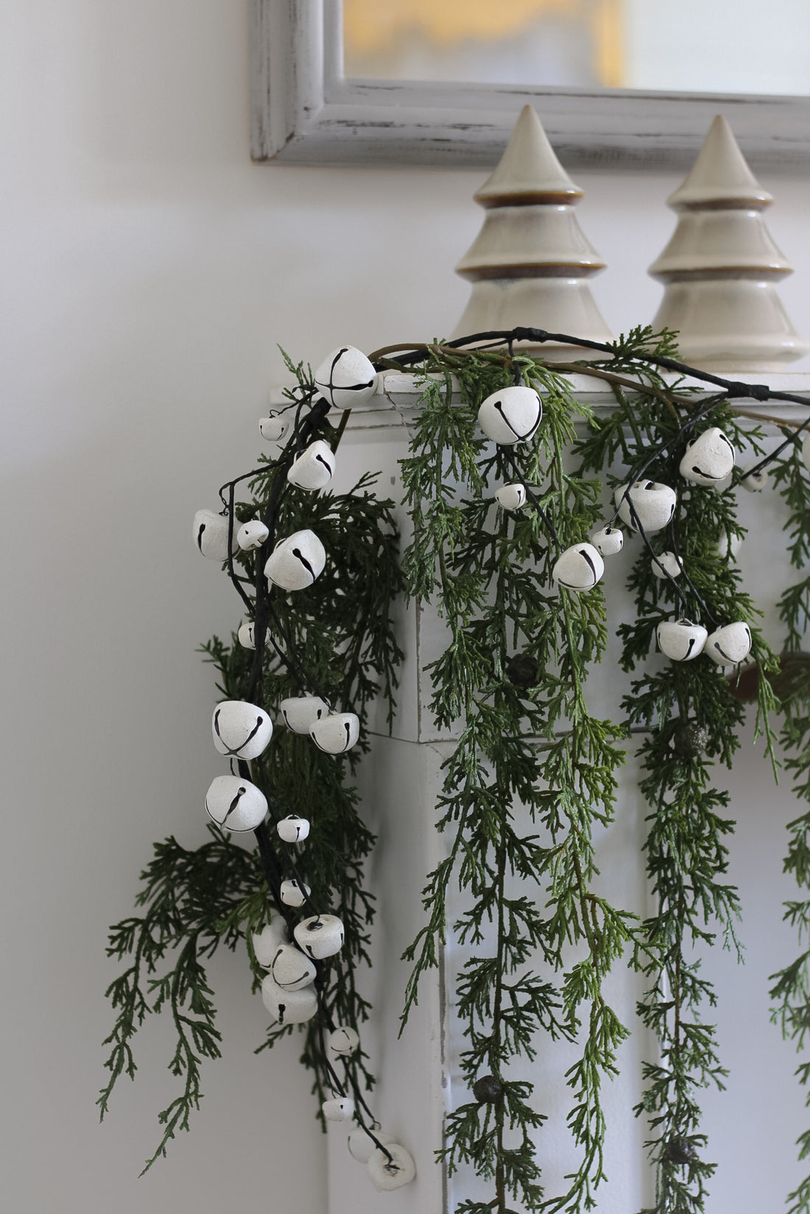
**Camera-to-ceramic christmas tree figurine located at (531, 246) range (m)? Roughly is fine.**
1.2

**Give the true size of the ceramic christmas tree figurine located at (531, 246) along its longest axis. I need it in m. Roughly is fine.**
0.2

